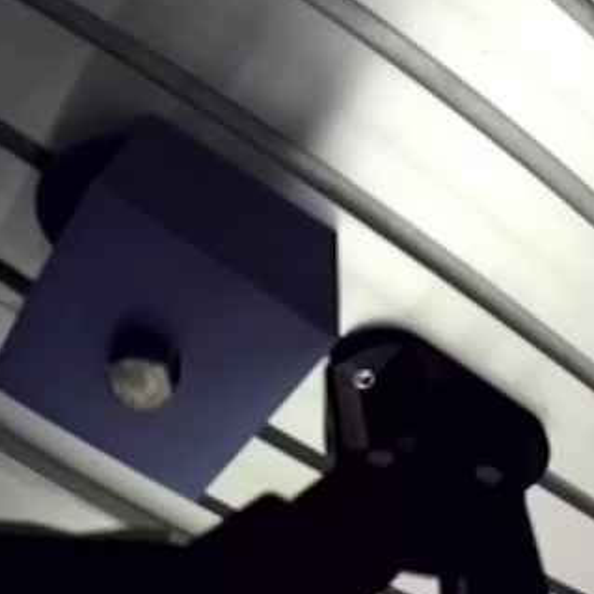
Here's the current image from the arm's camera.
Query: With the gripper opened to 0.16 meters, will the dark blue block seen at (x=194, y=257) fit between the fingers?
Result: yep
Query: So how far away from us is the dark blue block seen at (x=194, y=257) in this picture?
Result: around 17.6 centimeters
